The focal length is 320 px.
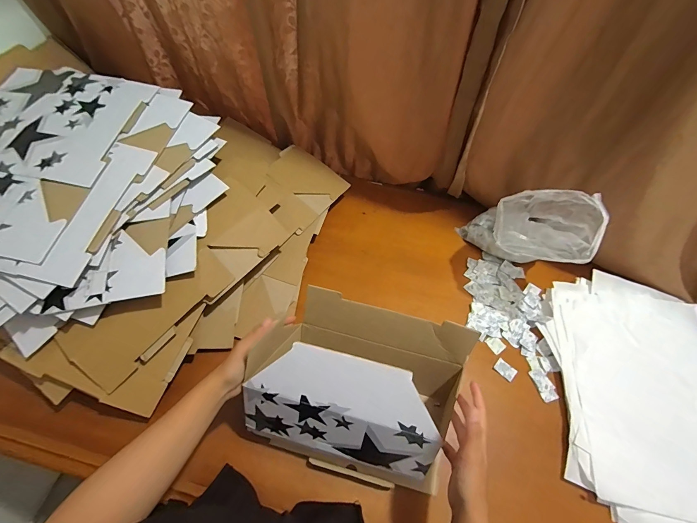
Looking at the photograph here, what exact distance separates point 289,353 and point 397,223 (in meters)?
0.503

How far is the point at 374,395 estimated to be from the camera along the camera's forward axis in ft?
1.336

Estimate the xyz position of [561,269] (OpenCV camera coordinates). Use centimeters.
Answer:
(48.4, 1.9, 72.1)

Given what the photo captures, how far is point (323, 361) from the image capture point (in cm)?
40.8

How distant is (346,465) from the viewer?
507mm

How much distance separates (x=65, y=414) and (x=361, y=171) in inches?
31.22

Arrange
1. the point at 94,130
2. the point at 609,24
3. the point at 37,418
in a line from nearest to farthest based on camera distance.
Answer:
the point at 609,24, the point at 37,418, the point at 94,130

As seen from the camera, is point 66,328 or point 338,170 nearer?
point 66,328

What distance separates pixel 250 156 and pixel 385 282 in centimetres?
41.9

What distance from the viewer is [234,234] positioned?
0.607m

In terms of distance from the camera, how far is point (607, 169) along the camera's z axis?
22.27 inches

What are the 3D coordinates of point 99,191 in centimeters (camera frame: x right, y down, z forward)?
(-41.9, -11.7, 53.5)

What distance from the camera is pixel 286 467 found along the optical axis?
52.7 centimetres

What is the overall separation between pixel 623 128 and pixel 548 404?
0.485 meters

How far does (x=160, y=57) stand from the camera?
2.474 ft

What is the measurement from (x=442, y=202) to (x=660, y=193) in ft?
1.456

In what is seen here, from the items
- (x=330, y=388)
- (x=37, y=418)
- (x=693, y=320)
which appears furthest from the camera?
(x=693, y=320)

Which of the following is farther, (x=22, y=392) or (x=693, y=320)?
(x=693, y=320)

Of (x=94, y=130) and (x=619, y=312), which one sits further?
(x=619, y=312)

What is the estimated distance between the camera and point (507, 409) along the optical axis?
0.576 m

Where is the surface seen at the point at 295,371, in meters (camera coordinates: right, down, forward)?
(-0.069, 0.144, 0.418)

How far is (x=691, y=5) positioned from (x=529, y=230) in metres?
0.354

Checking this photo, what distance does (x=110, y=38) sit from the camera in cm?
76.0
